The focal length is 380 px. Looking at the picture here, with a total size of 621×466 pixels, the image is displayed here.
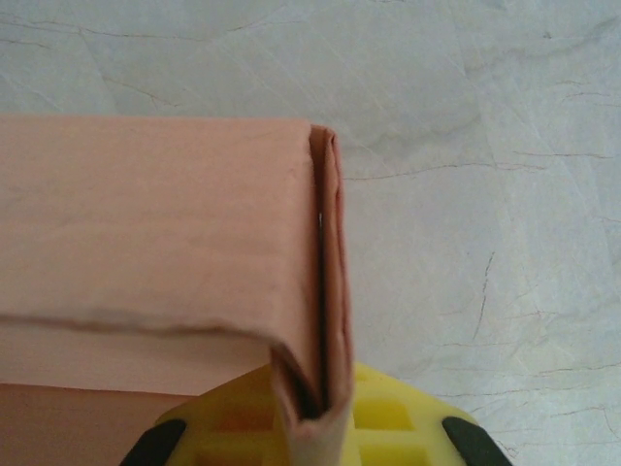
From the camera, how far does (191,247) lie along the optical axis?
12.2cm

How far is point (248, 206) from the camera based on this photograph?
129 millimetres

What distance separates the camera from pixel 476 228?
18.7 centimetres

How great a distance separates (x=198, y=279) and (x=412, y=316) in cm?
10.9

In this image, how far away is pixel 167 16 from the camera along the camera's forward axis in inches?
5.62

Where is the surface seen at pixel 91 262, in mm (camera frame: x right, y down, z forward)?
(-66, 9, 117)

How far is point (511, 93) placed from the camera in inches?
7.25

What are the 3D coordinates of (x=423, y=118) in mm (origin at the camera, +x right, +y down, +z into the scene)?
(54, -53, 174)

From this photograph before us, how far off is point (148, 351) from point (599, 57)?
25.4cm

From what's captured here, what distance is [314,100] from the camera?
0.525ft

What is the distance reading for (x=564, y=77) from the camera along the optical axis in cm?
19.1

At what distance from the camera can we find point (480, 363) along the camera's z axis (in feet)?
0.643

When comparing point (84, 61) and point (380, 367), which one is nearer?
point (84, 61)

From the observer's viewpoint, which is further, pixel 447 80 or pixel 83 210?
pixel 447 80

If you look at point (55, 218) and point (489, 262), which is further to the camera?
point (489, 262)

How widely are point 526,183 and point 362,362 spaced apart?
122 mm
